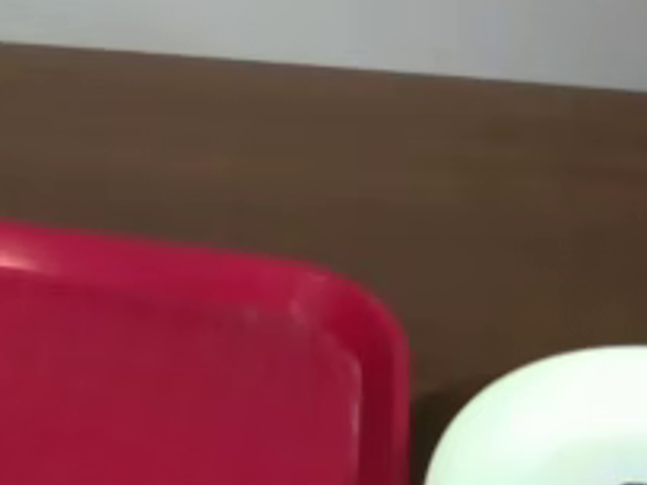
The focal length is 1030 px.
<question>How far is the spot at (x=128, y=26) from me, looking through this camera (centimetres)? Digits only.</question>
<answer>61.6</answer>
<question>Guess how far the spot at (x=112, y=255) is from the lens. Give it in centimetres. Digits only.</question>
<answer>41.1</answer>
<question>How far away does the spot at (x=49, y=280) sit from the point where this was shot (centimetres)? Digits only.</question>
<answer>41.0</answer>
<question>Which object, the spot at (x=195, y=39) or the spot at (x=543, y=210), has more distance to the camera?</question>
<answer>spot at (x=195, y=39)</answer>
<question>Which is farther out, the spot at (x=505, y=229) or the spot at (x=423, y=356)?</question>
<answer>spot at (x=505, y=229)</answer>
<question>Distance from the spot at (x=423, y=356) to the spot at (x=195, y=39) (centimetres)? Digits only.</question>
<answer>29.2</answer>
